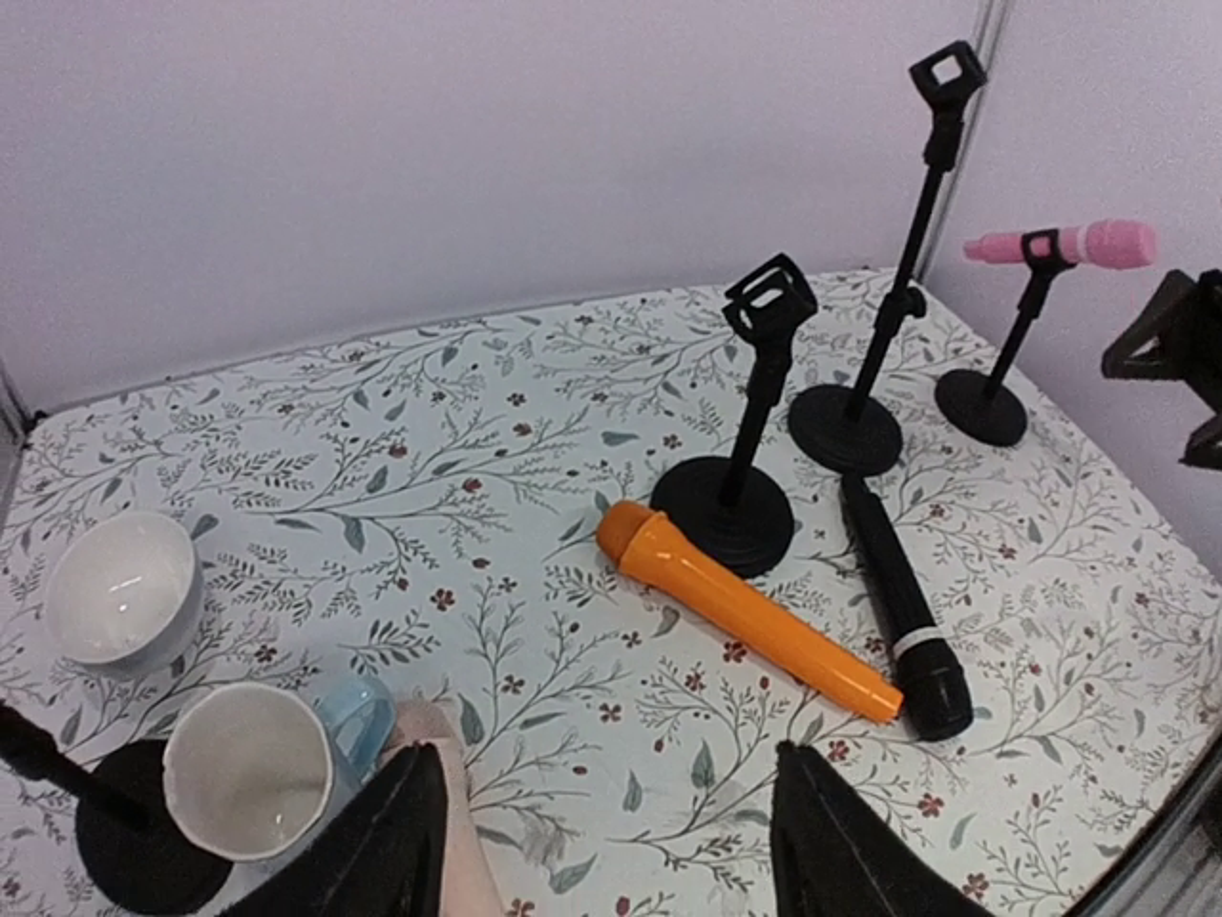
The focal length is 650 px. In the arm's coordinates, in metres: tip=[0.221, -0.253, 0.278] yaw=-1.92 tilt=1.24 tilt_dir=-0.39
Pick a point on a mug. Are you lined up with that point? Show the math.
Mug: pixel (264, 765)
Going straight down, the gripper lands at: (549, 914)
Error right in the image ~ -0.145 m
Error up in the image ~ 0.049 m
Image right, in the arm's axes = (cos(yaw), sin(yaw)) = (cos(-1.92), sin(-1.92)) = (-0.342, -0.940)
Image up, in the arm's axes = (-sin(yaw), cos(yaw)) = (0.940, -0.342)
Move = error right * image right + error up * image up = -0.145 * (-0.342, -0.940) + 0.049 * (0.940, -0.342) = (0.096, 0.120) m
Goal = tip + move = (0.221, -0.253) + (0.096, 0.120) = (0.317, -0.133) m
Length of the move = sqrt(0.096**2 + 0.120**2) = 0.154 m
Lined up (within 0.02 m)? 0.154 >= 0.02, so no
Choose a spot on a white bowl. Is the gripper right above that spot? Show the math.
White bowl: pixel (125, 591)
Going straight down, the gripper lands at: (549, 914)
Error right in the image ~ -0.304 m
Error up in the image ~ 0.156 m
Image right, in the arm's axes = (cos(yaw), sin(yaw)) = (cos(-1.92), sin(-1.92)) = (-0.342, -0.940)
Image up, in the arm's axes = (-sin(yaw), cos(yaw)) = (0.940, -0.342)
Move = error right * image right + error up * image up = -0.304 * (-0.342, -0.940) + 0.156 * (0.940, -0.342) = (0.251, 0.232) m
Goal = tip + move = (0.221, -0.253) + (0.251, 0.232) = (0.472, -0.021) m
Length of the move = sqrt(0.251**2 + 0.232**2) = 0.342 m
Lined up (within 0.02 m)? 0.342 >= 0.02, so no
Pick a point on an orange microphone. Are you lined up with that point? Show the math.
Orange microphone: pixel (652, 553)
Going straight down, the gripper lands at: (549, 914)
Error right in the image ~ 0.056 m
Error up in the image ~ 0.223 m
Image right, in the arm's axes = (cos(yaw), sin(yaw)) = (cos(-1.92), sin(-1.92)) = (-0.342, -0.940)
Image up, in the arm's axes = (-sin(yaw), cos(yaw)) = (0.940, -0.342)
Move = error right * image right + error up * image up = 0.056 * (-0.342, -0.940) + 0.223 * (0.940, -0.342) = (0.190, -0.129) m
Goal = tip + move = (0.221, -0.253) + (0.190, -0.129) = (0.411, -0.382) m
Length of the move = sqrt(0.190**2 + (-0.129)**2) = 0.230 m
Lined up (within 0.02 m)? 0.230 >= 0.02, so no
